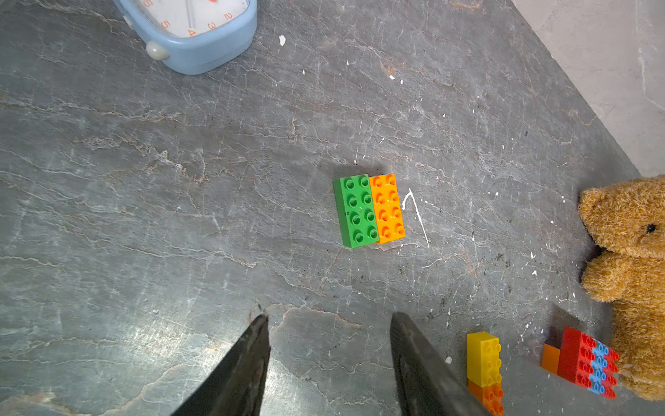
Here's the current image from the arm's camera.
Query: What's the range from the camera to the orange brick at [488, 395] (cm)?
Result: It's about 26.6cm away.
Query: Find the depth of the yellow lego brick at [483, 347]. Answer in cm.
Result: Maybe 27.2cm.
Query: Do you know how wide the green brick at [352, 189] is (cm)?
Result: 3.5cm, roughly.
Query: Taking depth into account, what's the distance between the orange brick at [488, 395] and the yellow lego brick at [483, 347] (cm)?
Result: About 4.8cm, straight-line.
